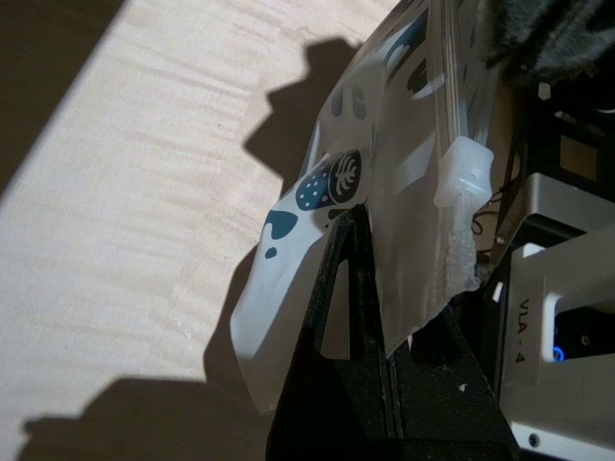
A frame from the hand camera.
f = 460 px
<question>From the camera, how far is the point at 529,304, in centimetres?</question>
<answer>Around 42.3 centimetres.</answer>
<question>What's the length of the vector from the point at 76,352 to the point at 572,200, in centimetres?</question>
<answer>50.5 centimetres</answer>
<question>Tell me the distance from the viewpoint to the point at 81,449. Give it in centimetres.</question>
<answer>Its depth is about 17.5 centimetres.</answer>
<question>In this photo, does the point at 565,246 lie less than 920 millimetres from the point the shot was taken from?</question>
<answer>yes</answer>
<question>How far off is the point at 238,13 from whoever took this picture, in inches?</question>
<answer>I'd estimate 10.5 inches.</answer>
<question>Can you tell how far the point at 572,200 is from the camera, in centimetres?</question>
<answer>Somewhere near 49.4 centimetres.</answer>
